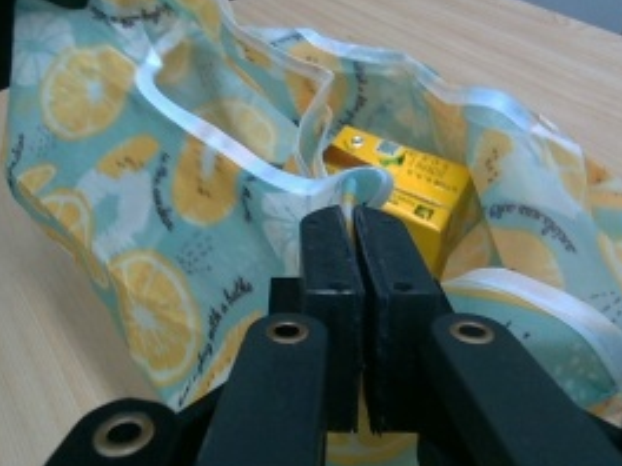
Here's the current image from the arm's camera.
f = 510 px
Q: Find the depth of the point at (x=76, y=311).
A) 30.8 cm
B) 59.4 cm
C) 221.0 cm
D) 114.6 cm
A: A
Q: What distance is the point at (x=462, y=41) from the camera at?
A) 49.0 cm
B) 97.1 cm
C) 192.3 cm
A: A
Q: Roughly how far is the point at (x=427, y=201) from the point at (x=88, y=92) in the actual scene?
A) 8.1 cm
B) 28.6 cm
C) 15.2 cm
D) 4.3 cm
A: C
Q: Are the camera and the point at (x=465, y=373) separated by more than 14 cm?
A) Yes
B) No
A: B
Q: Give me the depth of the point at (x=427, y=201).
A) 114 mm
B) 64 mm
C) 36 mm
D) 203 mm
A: D
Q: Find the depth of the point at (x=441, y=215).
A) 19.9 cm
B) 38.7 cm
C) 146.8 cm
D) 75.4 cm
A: A
